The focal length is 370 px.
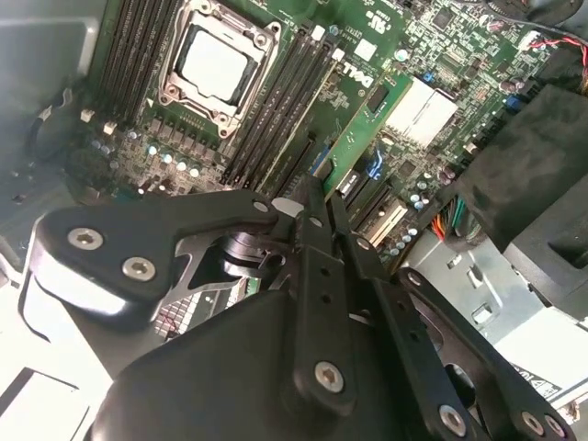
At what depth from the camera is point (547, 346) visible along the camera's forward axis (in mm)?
219

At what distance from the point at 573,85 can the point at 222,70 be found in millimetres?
249

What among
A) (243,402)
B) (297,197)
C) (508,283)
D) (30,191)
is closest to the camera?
(243,402)

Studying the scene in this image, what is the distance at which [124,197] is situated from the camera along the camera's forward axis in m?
0.355

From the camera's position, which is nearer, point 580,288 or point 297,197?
point 297,197

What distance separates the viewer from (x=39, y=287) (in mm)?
73

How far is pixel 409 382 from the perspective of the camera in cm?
7.2

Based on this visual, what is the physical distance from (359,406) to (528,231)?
192mm

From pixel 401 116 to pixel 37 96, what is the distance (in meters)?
0.273

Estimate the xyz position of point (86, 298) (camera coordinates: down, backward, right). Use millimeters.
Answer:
(16, -70, -40)

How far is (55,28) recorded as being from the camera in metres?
0.240

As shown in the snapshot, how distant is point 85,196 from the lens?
33.2 centimetres

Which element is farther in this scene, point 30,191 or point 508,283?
point 30,191

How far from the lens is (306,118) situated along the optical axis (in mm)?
307

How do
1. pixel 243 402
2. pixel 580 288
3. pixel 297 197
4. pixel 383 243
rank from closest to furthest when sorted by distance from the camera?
pixel 243 402
pixel 297 197
pixel 580 288
pixel 383 243

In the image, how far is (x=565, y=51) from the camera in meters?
0.259

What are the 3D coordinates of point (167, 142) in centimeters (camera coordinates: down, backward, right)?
(-6.7, -32.6, -11.2)

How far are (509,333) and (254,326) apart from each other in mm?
205

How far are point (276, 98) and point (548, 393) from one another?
0.289 m

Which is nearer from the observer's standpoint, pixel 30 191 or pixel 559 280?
pixel 559 280

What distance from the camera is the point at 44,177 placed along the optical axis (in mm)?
293

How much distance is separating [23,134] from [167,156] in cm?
10.5

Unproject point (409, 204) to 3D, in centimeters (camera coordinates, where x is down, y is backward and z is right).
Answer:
(-1.2, -33.8, 10.8)
